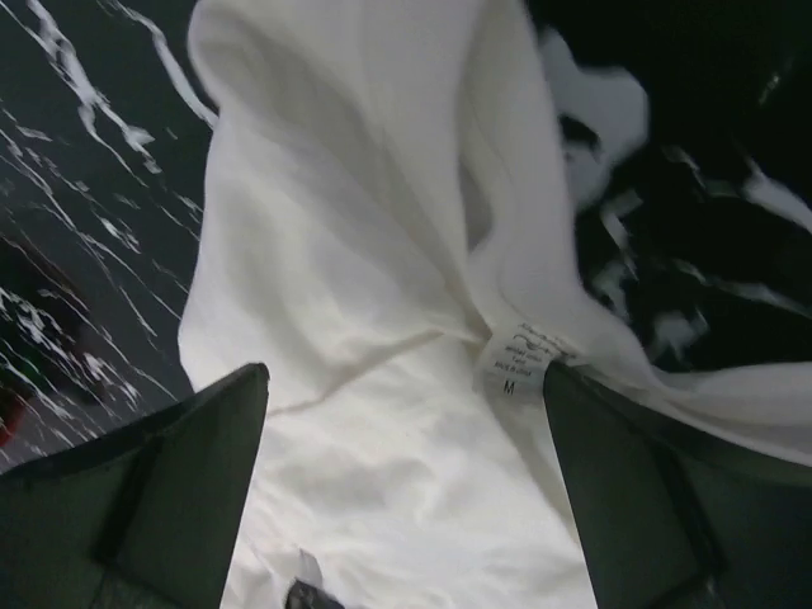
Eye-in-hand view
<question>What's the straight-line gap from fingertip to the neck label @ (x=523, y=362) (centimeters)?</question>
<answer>3.5 cm</answer>
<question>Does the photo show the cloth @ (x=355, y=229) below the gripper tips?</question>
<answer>No</answer>
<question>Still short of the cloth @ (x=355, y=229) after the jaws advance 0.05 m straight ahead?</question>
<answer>No</answer>
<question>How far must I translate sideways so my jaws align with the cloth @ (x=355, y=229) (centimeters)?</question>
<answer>Left by 1.4 cm</answer>
